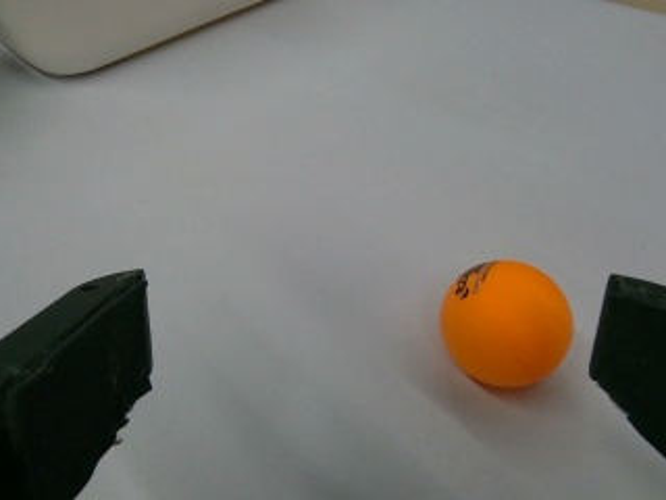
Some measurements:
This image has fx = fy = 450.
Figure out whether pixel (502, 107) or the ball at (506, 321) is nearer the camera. The ball at (506, 321)
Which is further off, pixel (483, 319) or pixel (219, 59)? Pixel (219, 59)
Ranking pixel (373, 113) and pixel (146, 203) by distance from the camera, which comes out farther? Pixel (373, 113)
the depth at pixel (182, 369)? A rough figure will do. 16 cm
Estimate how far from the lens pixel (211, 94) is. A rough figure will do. 28 cm
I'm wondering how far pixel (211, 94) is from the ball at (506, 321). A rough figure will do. 23 cm
